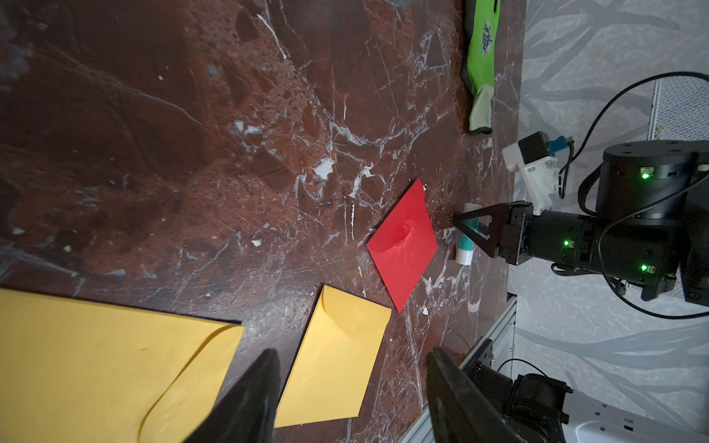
1. Are the gripper and the red envelope seen at (x=403, y=245) aligned to within 5 cm? (Y/N)
N
2. Tell me how much farther the gripper must advance to line up with the red envelope seen at (x=403, y=245). I need it in cm. Digits only.
18.3
